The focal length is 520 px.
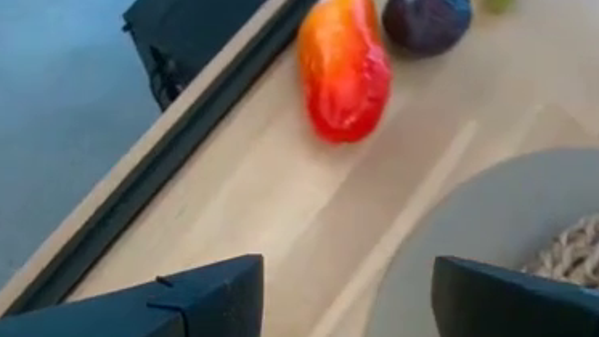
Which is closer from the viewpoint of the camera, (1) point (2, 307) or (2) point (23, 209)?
(1) point (2, 307)

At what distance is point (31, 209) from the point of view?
3.841 ft

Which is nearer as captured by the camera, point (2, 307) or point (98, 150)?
point (2, 307)

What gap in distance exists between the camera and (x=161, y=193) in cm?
37.3

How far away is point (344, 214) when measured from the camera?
38.3 cm

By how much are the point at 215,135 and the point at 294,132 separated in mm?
59

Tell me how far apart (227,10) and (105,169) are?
57.1 cm

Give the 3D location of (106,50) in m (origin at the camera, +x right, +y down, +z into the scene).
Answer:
(-0.474, -0.290, 1.291)

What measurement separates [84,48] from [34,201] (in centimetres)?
39.1

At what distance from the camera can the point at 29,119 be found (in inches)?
48.33

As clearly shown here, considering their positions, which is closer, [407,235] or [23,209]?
[407,235]

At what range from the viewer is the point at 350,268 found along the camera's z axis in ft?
1.22

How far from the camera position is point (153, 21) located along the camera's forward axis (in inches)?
31.57

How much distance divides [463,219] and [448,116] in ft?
0.28

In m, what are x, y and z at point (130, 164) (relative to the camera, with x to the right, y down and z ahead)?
(-0.119, -0.003, 0.369)

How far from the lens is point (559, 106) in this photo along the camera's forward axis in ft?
1.40

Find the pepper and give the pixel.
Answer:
[342, 63]

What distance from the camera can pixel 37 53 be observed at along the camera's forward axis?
1.27 metres
